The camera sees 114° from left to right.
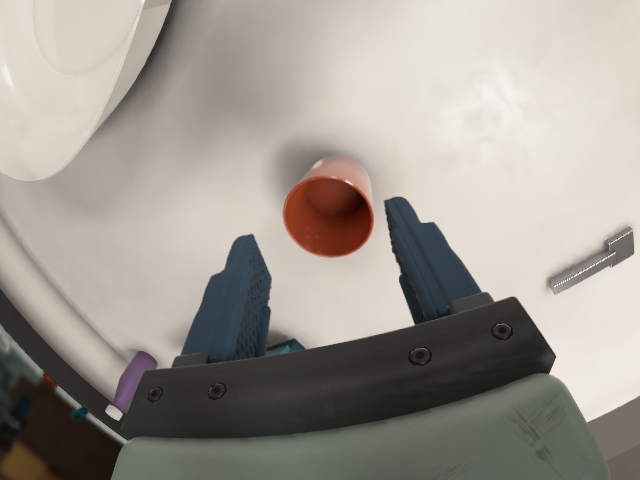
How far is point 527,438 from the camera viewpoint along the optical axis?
0.117 feet

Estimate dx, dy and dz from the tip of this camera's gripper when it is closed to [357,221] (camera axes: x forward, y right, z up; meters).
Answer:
(0.156, 0.034, 0.019)

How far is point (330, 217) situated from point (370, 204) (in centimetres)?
8.8

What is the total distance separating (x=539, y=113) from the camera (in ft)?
0.804

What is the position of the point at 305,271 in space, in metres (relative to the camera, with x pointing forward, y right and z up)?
(0.392, -0.018, -0.039)

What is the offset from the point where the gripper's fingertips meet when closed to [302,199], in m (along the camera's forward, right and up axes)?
(0.158, -0.019, 0.040)

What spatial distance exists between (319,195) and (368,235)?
0.279 feet

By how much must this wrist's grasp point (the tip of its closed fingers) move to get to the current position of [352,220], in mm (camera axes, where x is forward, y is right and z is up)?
(166, 30, 20)

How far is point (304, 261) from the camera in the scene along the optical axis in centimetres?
38.5

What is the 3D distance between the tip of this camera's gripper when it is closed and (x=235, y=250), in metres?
0.042

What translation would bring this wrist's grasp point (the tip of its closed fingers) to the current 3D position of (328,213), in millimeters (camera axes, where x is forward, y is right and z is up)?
(182, 7, 28)

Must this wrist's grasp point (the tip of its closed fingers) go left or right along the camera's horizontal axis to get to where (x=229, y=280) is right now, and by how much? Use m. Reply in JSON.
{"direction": "left", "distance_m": 0.036}

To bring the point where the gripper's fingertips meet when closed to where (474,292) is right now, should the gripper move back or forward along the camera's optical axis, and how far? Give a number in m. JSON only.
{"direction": "back", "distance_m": 0.074}

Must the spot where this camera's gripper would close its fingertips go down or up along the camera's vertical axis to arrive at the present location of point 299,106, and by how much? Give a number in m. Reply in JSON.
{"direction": "up", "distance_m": 0.129}

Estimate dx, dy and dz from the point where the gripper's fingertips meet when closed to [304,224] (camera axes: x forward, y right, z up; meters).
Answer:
(0.148, -0.017, 0.015)

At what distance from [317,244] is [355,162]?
0.087 meters

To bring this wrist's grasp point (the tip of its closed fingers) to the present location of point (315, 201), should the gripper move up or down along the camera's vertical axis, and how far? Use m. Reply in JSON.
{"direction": "up", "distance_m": 0.040}

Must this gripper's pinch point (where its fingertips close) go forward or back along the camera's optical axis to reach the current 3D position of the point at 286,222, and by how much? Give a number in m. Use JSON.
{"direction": "forward", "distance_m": 0.119}

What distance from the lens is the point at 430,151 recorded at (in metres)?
0.290

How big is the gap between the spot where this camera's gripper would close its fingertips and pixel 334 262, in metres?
0.226
